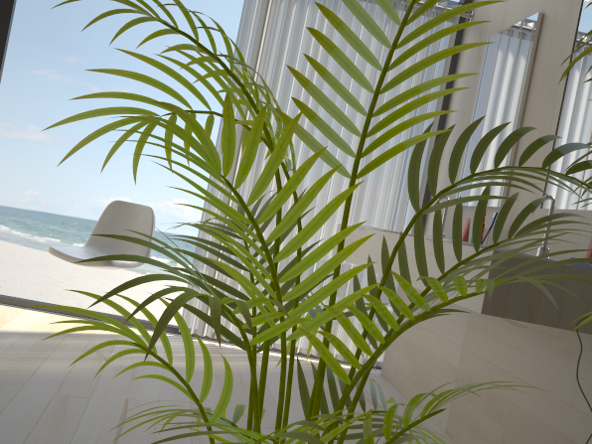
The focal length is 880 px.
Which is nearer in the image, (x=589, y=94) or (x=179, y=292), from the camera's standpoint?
(x=589, y=94)

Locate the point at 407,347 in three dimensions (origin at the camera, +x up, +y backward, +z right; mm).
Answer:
(-629, -4412, 562)

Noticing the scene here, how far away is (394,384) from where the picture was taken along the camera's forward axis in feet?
14.8

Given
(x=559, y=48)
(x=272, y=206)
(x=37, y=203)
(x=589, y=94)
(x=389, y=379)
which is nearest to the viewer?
(x=272, y=206)

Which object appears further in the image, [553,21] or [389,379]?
[389,379]

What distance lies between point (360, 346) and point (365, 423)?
0.31ft

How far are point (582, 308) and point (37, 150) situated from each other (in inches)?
522

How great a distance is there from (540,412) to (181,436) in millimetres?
2048

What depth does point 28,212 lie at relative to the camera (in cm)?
1460

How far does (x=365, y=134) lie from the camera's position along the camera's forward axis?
1109mm

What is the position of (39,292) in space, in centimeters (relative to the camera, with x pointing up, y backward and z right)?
(-118, -1471, -428)

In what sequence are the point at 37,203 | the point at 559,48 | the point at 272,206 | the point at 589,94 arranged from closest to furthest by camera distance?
the point at 272,206 < the point at 589,94 < the point at 559,48 < the point at 37,203

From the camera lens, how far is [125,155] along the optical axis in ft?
48.9

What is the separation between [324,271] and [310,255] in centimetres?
3

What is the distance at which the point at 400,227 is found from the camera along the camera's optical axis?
4.89 m

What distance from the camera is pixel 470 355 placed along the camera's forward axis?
3.52m

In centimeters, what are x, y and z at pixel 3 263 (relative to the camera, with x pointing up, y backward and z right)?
(-69, -1453, -481)

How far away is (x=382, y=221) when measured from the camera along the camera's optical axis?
16.0 ft

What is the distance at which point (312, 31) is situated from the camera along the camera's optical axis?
1008mm

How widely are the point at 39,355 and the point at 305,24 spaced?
2.31m

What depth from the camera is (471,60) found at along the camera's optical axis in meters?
4.77

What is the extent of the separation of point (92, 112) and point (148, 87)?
546 inches

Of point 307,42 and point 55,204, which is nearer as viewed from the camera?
point 307,42
